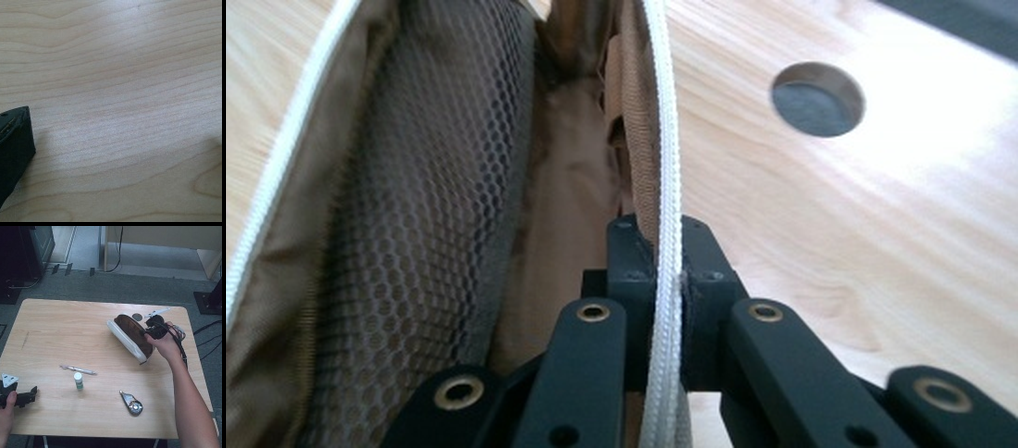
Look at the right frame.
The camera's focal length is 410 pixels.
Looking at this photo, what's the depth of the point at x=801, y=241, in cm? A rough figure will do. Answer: 19 cm
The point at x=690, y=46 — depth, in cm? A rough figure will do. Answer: 24 cm
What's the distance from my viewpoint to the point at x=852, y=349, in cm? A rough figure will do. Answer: 17 cm
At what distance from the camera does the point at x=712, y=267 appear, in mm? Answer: 84 mm
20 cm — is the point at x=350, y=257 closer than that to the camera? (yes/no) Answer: Yes
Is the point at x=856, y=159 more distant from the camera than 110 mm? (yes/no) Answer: Yes
